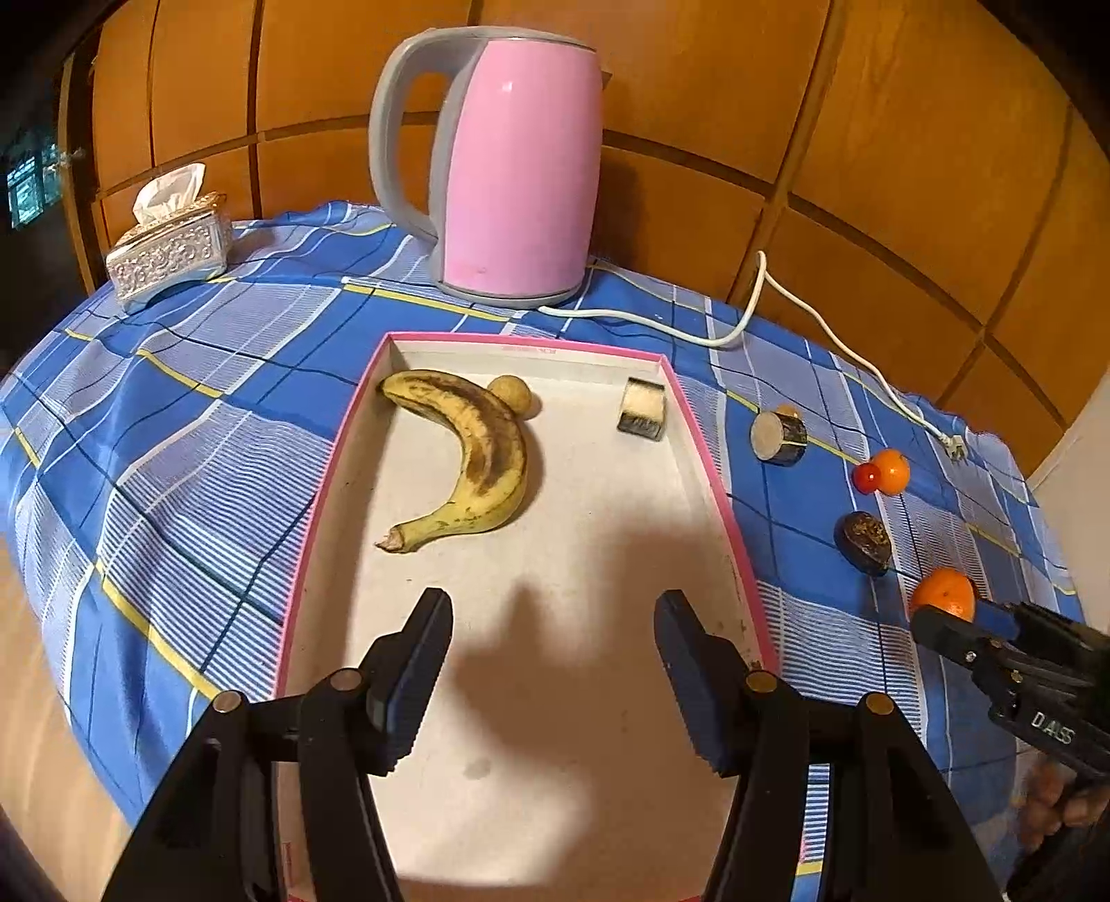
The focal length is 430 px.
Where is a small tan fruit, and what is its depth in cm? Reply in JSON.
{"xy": [512, 394], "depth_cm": 23.3}
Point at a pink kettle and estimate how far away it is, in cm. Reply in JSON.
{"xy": [517, 167], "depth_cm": 24.5}
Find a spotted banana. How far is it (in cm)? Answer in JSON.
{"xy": [472, 458], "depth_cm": 19.9}
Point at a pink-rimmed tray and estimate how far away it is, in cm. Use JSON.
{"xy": [708, 458], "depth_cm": 21.9}
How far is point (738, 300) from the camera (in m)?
0.46
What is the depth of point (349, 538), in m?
0.18
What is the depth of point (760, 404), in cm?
31.4
